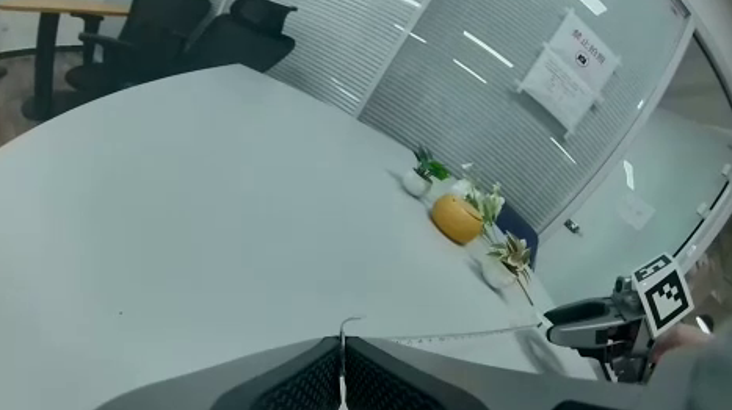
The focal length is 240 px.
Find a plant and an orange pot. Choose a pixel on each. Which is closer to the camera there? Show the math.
Plant: at (427, 168), depth ≈ 46.2 cm
Orange pot: at (455, 216), depth ≈ 39.5 cm
Comparison: 39.5 < 46.2
Closer to the camera: orange pot
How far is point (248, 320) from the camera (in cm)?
13.7
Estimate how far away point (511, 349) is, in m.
0.250
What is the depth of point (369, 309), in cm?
19.4
